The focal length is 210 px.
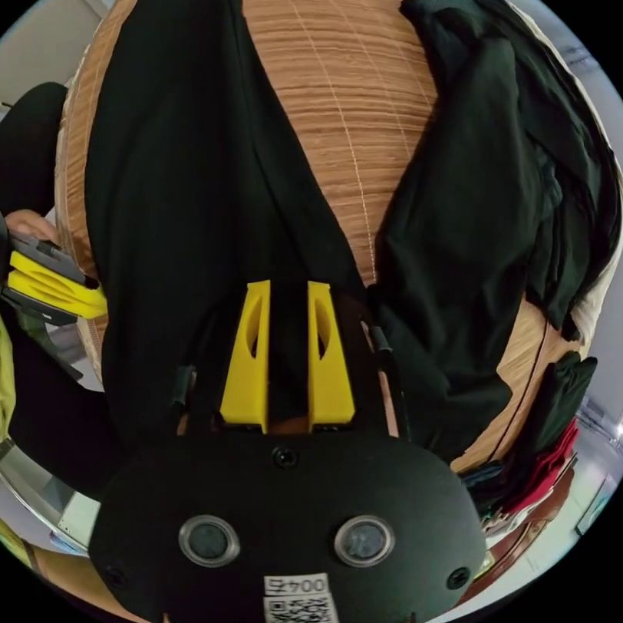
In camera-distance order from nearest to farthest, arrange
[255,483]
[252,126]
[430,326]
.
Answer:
[255,483]
[252,126]
[430,326]

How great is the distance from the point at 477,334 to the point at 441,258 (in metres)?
0.123

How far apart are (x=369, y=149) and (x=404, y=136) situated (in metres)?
0.047

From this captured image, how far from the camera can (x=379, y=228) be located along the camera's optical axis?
6.98 inches

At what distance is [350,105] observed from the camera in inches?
5.50

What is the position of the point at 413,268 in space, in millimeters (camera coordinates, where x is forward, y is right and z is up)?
(169, 88, 35)

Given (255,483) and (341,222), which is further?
(341,222)

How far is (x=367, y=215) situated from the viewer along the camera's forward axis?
173 millimetres

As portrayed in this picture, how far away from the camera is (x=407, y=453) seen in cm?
4.8

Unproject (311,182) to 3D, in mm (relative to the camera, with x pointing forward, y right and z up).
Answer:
(154, 2, 104)

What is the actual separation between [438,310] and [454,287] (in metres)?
0.029

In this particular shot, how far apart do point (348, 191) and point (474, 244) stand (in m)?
0.134

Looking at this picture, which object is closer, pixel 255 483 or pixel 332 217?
pixel 255 483

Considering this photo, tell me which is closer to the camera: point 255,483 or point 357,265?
point 255,483

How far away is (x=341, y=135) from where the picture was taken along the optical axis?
14.8cm

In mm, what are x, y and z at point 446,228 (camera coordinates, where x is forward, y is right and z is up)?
(163, 124, 71)

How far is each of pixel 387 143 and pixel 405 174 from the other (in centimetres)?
3.6

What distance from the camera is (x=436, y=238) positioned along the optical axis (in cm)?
16.7

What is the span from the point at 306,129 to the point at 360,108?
0.062 metres

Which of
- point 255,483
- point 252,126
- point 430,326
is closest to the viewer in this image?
point 255,483

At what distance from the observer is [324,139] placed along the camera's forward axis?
14.7 cm

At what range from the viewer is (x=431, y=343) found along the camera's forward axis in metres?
0.186

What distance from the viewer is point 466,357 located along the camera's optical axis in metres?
0.229
